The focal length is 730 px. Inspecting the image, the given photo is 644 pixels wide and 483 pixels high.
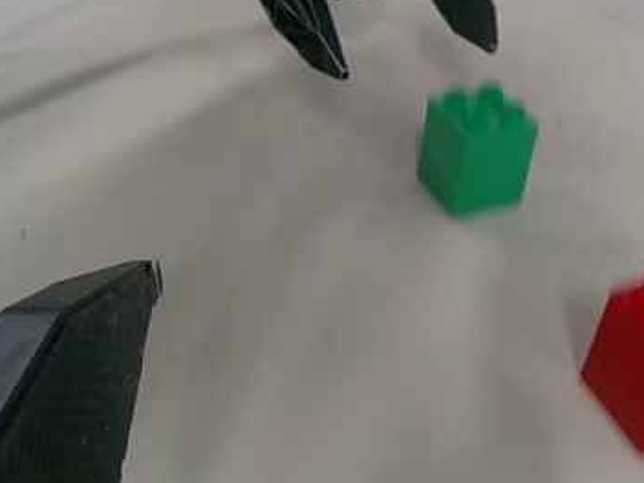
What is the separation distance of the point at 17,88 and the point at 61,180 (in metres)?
0.084

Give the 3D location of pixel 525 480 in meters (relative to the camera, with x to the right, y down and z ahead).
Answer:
(0.055, 0.064, 0.192)

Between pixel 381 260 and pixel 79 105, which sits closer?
pixel 381 260

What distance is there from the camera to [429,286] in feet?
0.823

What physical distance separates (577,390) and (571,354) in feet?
0.051

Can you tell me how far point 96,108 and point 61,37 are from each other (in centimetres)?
8.5

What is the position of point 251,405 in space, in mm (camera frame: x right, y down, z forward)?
(-20, 46, 210)

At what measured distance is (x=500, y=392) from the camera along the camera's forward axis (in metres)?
0.215

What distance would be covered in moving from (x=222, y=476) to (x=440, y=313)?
89 mm

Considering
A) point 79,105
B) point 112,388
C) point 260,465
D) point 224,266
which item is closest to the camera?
point 112,388

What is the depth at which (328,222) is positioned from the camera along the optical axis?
278mm

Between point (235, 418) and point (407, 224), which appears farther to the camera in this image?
point (407, 224)

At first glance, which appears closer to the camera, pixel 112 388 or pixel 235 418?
pixel 112 388

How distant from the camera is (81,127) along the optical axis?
1.071 feet

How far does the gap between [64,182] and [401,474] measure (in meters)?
0.181

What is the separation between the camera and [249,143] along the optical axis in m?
0.317

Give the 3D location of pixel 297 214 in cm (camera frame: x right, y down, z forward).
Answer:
(-0.9, -1.0, 28.0)

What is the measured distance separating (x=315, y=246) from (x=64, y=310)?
0.190 metres

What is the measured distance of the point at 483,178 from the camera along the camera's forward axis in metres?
0.268

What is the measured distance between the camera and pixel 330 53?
307mm

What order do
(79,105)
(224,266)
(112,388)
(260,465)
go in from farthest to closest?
1. (79,105)
2. (224,266)
3. (260,465)
4. (112,388)

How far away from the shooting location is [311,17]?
30.9 cm

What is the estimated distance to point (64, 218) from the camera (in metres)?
0.276
